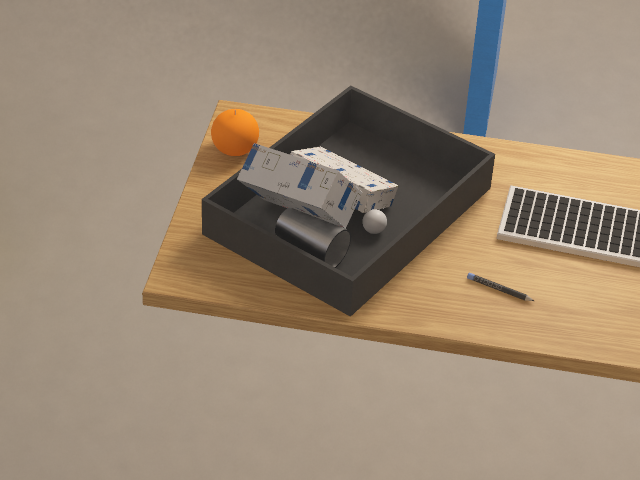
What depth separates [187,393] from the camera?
10.898 ft

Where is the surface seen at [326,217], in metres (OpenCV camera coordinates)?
(0.010, -0.035, 2.427)

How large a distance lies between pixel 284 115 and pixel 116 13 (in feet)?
5.799

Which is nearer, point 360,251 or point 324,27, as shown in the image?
point 360,251

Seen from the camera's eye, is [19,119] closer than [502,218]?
No

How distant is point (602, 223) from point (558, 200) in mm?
88

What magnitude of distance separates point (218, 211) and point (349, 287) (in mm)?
259

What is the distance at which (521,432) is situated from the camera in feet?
10.733

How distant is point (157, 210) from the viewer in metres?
3.765

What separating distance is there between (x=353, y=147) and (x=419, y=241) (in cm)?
29.0

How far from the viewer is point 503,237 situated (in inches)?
99.27

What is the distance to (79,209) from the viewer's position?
12.331 feet

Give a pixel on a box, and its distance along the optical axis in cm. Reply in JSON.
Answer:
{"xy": [300, 185], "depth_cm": 239.8}

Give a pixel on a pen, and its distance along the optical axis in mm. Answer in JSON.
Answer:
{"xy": [499, 287], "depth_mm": 2432}

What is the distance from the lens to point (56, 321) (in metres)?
3.470

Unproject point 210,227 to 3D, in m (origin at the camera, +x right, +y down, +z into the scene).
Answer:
(-0.176, -0.020, 2.489)

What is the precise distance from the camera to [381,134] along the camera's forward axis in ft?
8.900

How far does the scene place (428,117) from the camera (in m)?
4.082

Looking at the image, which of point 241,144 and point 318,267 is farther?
point 241,144
